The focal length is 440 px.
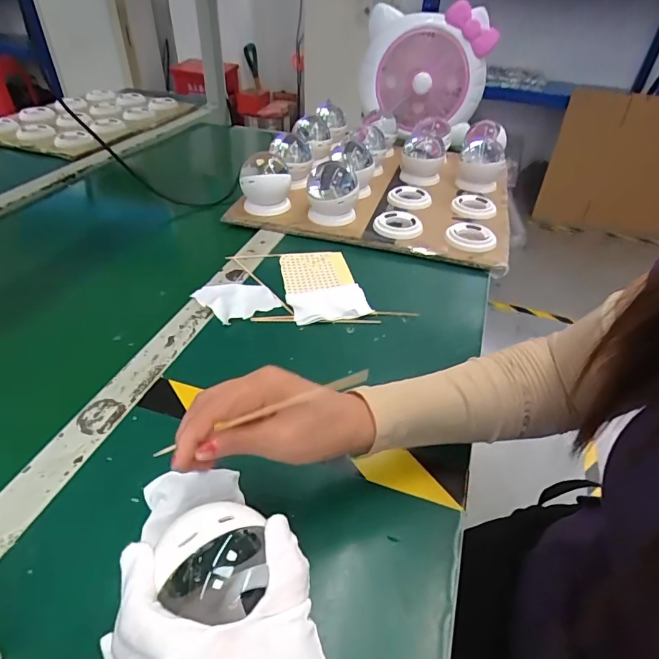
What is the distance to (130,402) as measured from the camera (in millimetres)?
412

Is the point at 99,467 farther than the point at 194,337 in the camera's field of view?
No

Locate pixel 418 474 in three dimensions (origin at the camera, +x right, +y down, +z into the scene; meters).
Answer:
(0.072, 0.117, 0.357)

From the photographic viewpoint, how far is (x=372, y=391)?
31.6 cm

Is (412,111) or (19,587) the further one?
(412,111)

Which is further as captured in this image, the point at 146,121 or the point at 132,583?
the point at 146,121

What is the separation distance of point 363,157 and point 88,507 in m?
0.618

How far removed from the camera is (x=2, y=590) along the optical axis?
0.287m

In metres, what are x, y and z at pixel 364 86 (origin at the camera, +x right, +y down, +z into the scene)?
(0.095, -0.652, 1.195)

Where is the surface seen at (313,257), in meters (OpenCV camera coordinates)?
(-0.022, -0.101, 0.623)

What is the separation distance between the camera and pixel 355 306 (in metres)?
0.522

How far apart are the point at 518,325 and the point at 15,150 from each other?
5.809ft

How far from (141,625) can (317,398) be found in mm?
141

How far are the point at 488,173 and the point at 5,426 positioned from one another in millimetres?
1007

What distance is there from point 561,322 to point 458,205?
1441mm

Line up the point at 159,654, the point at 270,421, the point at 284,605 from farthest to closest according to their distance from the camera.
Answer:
the point at 270,421, the point at 284,605, the point at 159,654

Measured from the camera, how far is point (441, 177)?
0.838 meters

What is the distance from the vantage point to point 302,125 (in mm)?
832

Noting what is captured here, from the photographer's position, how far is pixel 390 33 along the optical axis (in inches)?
40.64

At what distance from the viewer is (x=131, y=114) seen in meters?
1.203

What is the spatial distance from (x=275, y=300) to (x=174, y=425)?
20.1 cm

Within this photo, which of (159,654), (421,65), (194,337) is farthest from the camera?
(421,65)

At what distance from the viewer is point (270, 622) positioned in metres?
0.221
